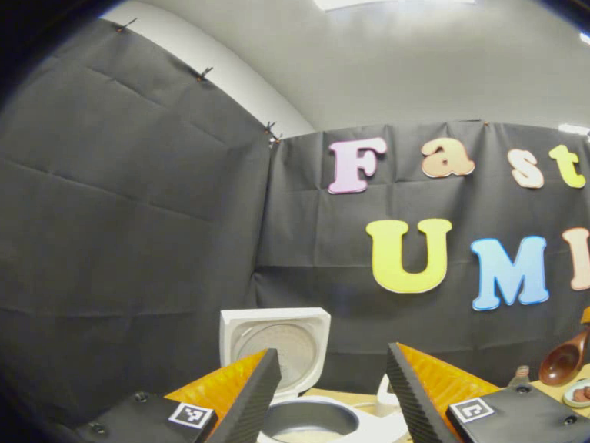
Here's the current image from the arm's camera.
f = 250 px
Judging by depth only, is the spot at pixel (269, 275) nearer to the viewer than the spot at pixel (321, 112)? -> yes
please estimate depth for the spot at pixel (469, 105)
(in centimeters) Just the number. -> 201.2
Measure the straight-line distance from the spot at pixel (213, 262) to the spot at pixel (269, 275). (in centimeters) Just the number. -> 26.6
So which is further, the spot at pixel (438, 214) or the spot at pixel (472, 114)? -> spot at pixel (472, 114)
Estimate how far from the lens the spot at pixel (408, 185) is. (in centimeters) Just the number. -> 96.5
